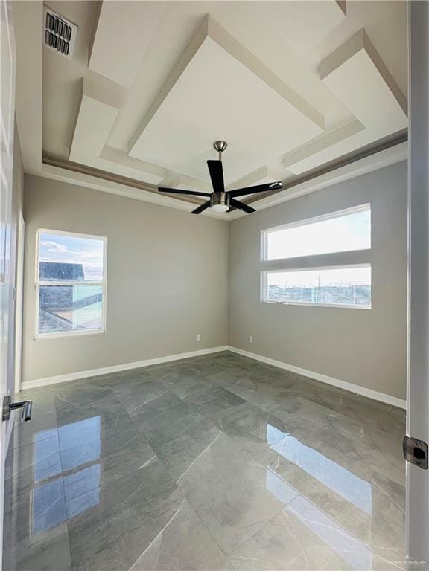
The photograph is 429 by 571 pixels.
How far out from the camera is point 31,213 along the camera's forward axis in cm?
336

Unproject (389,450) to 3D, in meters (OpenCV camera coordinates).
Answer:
(1.54, 1.46, 2.11)

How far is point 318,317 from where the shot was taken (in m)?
3.75

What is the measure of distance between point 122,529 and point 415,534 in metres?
1.57

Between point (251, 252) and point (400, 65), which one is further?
point (251, 252)

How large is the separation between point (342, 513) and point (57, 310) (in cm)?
394

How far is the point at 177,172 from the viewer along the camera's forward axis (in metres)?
3.50

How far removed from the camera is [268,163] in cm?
335

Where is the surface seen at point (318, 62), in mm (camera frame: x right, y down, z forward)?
(825, -1777, 1903)

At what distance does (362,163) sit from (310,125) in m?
1.08

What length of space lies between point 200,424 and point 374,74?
345 cm

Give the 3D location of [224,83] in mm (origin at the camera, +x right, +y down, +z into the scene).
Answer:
(81, -1639, 1943)

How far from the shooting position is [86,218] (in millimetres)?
3770

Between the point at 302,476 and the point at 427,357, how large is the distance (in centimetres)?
181

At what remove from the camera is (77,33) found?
1717 millimetres

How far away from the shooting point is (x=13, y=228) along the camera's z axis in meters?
2.30

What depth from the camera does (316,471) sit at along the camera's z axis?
1.87 metres

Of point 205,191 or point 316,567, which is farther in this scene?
point 205,191

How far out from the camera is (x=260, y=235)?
4750 mm

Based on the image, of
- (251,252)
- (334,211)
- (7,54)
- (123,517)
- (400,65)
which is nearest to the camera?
(7,54)

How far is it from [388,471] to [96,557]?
2081mm

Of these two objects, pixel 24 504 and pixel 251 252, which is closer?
pixel 24 504

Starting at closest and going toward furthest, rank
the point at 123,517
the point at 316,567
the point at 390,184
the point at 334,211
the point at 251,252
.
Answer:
the point at 316,567, the point at 123,517, the point at 390,184, the point at 334,211, the point at 251,252
